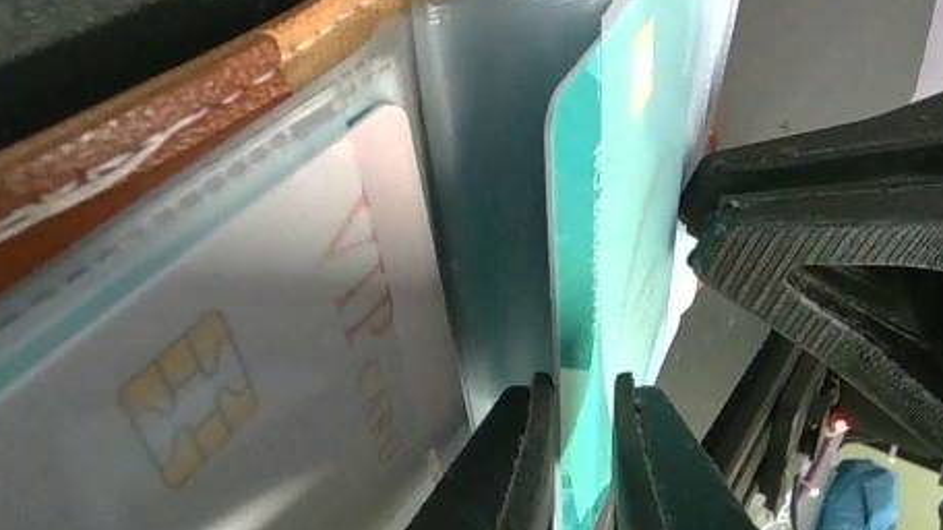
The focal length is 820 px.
Making a two-panel strip of the teal card at pixel (621, 135) and the white credit card at pixel (189, 473) arranged as they are in the photo, which panel goes on the left, the teal card at pixel (621, 135) or the white credit card at pixel (189, 473)?
The white credit card
Would panning the wrist camera slightly right bring the teal card at pixel (621, 135) nearer the image centre?
Yes
Could the gripper sweep through the whole right half of the photo and hit the white credit card at pixel (189, 473)?
No
